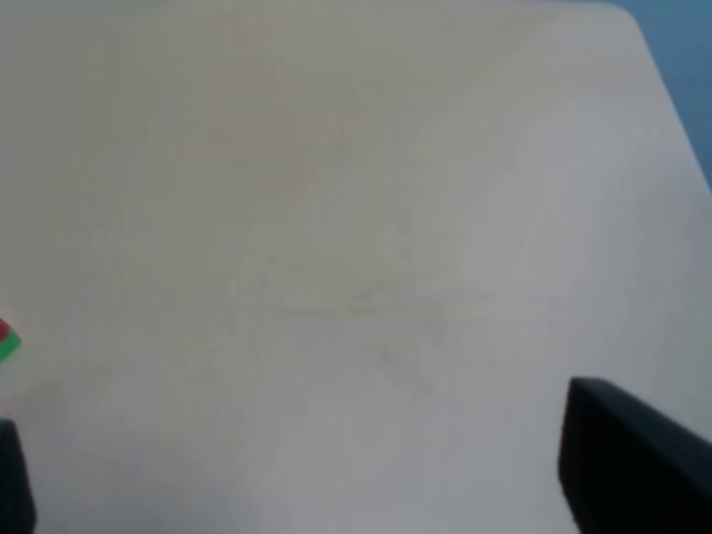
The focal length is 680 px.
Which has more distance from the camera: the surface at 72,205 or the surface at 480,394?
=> The surface at 72,205
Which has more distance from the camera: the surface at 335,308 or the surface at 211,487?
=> The surface at 335,308
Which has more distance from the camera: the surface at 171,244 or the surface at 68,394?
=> The surface at 171,244
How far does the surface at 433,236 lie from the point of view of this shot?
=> 44.6 cm
